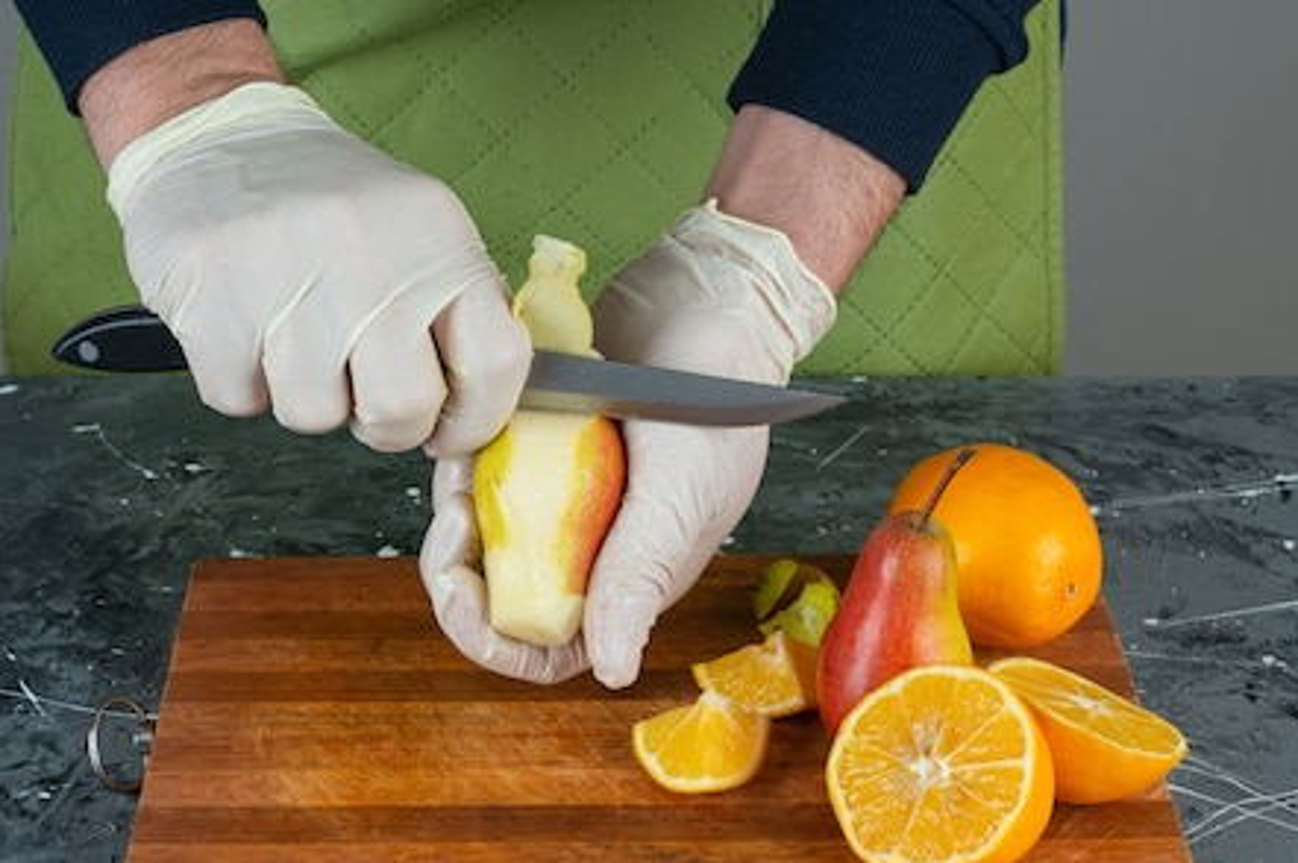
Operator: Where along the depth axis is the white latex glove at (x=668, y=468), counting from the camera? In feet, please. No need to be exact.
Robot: 4 ft
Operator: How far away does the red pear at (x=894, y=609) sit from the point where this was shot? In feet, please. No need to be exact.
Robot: 4 ft
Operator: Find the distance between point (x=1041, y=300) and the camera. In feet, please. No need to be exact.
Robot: 5 ft
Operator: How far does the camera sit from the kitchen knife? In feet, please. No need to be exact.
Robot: 4 ft
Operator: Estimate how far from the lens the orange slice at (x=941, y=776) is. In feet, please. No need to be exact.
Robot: 4 ft
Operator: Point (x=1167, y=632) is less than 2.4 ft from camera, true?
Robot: no
